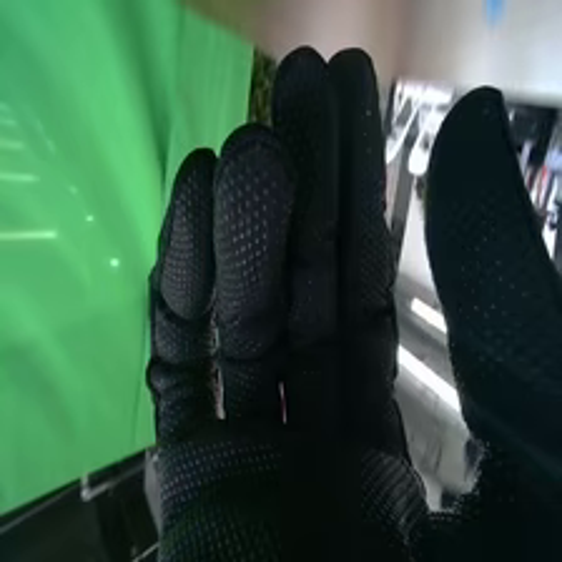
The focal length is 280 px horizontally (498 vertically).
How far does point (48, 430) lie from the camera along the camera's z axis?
3.428 feet

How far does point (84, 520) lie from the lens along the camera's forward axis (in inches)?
82.34

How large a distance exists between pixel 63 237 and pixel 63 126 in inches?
8.28

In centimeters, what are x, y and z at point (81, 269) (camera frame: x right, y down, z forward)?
(-73.7, -1.9, 102.5)

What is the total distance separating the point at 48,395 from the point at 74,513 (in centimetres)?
146.9

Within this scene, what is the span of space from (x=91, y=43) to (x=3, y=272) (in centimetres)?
48.5

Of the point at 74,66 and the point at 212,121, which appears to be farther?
the point at 212,121

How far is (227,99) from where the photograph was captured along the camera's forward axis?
125.9 centimetres

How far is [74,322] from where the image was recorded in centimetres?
103.9

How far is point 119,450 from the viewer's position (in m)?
1.233

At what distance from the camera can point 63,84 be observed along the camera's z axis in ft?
2.901

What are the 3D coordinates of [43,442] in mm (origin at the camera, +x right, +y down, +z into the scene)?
(-887, 341, 1040)

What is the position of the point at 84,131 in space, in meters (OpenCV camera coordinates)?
(-0.674, -0.280, 0.949)

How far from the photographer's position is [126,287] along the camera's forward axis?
44.87 inches

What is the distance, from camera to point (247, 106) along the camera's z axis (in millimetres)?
1330

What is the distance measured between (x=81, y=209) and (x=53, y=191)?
0.083 metres

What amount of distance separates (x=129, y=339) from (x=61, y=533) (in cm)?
147.6

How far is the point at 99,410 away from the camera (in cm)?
115.4

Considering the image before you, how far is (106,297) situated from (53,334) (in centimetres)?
17.7
